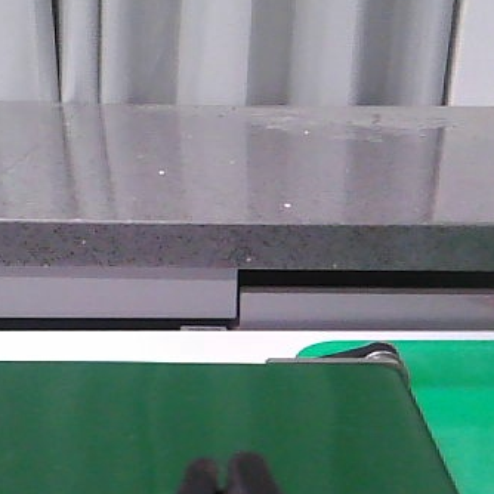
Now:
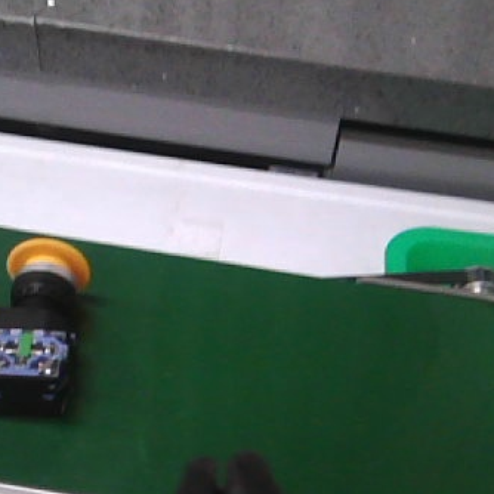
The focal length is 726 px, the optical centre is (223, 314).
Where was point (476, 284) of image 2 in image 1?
[376, 354]
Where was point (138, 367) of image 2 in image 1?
[56, 448]
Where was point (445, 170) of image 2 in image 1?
[340, 308]
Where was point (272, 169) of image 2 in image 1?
[184, 328]
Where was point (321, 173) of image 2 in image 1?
[229, 327]
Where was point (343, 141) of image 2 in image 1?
[243, 294]
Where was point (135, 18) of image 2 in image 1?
[43, 211]
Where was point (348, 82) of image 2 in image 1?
[236, 236]
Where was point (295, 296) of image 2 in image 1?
[208, 380]
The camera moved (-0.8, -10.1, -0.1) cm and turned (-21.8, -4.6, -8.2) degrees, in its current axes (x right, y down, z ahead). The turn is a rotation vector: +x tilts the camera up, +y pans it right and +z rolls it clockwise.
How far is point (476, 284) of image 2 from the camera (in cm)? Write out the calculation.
Same point in image 1: (376, 354)
Lens distortion: small
Corrected for the turn = (376, 354) rotated by (21.8, 4.6, 8.2) degrees = (460, 96)
Disparity in y = 96 - 284 = -188 px
Pixels from centre = 96 - 314 = -218 px
Depth = (focal length × move down - pixels from centre × move ahead) / disparity = (726 × (-10.1) - (-218) × (-0.1)) / (-188) = (-7332.6 - 21.8) / (-188) = -7354.4 / (-188) = 39.1 cm
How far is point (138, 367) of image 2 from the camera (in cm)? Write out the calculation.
Same point in image 1: (56, 448)
Lens distortion: small
Corrected for the turn = (56, 448) rotated by (21.8, 4.6, 8.2) degrees = (118, 148)
Disparity in y = 148 - 367 = -219 px
Pixels from centre = 148 - 314 = -166 px
Depth = (focal length × move down - pixels from centre × move ahead) / disparity = (726 × (-10.1) - (-166) × (-0.1)) / (-219) = (-7332.6 - 16.6) / (-219) = -7349.2 / (-219) = 33.6 cm
